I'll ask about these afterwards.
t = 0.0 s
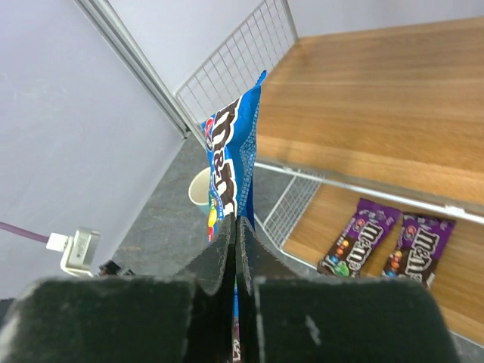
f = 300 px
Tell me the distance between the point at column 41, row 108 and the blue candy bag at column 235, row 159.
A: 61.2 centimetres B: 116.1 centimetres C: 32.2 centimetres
A
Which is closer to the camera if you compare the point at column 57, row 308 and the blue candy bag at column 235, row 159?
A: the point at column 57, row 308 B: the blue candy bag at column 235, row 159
A
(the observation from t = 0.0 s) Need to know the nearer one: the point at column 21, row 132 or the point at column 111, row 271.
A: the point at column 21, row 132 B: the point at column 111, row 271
B
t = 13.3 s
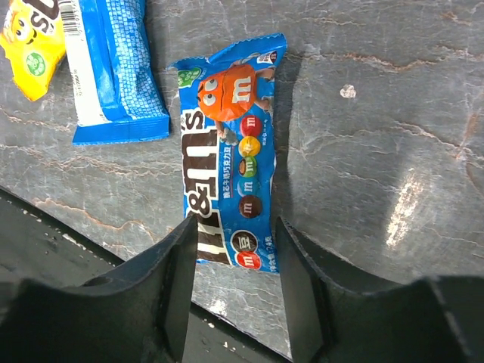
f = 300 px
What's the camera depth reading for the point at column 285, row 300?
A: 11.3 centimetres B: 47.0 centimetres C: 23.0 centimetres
A
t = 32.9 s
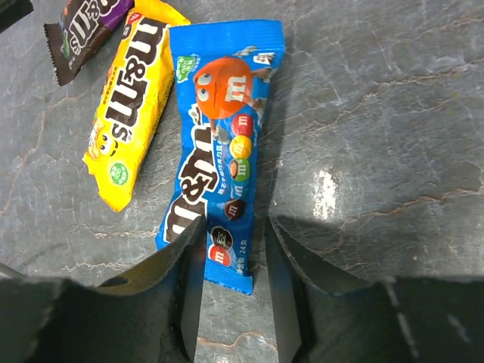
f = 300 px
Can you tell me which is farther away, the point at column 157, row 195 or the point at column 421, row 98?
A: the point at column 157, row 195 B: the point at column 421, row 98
A
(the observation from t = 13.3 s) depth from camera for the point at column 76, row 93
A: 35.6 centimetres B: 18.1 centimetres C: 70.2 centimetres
B
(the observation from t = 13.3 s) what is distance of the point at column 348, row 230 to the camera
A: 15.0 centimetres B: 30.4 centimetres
A
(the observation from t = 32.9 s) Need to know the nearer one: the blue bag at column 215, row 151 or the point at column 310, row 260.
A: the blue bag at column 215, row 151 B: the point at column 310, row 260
B
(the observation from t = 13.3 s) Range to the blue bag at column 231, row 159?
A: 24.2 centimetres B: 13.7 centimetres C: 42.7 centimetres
B
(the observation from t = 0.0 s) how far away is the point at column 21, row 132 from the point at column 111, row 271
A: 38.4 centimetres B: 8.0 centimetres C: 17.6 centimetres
A
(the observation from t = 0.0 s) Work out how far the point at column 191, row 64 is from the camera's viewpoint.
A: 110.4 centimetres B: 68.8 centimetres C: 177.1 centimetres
B
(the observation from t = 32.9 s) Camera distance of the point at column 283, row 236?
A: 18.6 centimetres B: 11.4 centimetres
B
